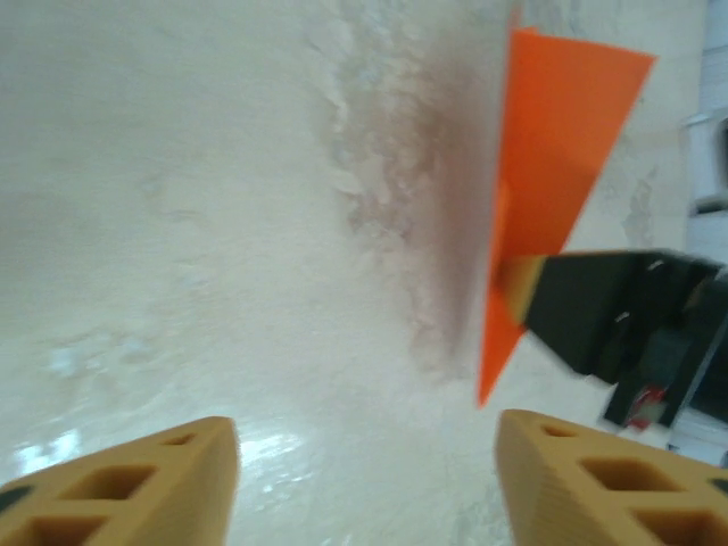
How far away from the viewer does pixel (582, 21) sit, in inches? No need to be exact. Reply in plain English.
The range from the camera to pixel (582, 21) is 14 in.
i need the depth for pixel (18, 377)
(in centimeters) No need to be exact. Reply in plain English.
From the viewpoint of this photo, pixel (18, 377) is 13 cm away.
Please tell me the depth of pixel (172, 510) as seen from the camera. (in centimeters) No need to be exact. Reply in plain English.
The camera sees pixel (172, 510) at a depth of 7 cm.
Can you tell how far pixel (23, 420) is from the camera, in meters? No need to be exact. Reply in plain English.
The distance from the camera to pixel (23, 420) is 0.13 m.
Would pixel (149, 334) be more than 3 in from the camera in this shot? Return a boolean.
true
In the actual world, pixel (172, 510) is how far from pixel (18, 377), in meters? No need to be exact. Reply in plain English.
Taking depth into account, pixel (172, 510) and pixel (18, 377) are 0.10 m apart.
